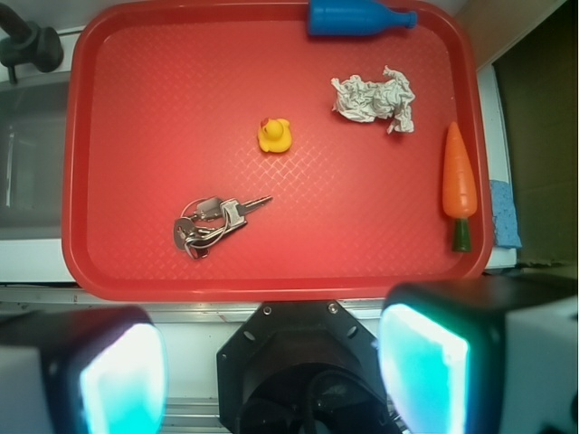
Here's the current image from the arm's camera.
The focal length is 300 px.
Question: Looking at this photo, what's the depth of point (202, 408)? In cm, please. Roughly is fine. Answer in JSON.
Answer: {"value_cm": 28}

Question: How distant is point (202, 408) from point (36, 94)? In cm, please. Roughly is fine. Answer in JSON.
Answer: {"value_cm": 37}

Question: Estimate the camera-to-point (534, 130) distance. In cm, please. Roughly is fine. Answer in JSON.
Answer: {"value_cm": 27}

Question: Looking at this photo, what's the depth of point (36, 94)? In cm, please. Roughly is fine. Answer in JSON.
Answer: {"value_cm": 30}

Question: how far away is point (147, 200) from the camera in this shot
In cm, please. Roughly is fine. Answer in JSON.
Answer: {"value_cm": 29}

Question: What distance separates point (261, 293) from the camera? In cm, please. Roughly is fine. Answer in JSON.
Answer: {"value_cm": 28}

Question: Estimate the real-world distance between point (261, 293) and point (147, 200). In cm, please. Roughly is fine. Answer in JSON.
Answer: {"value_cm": 14}

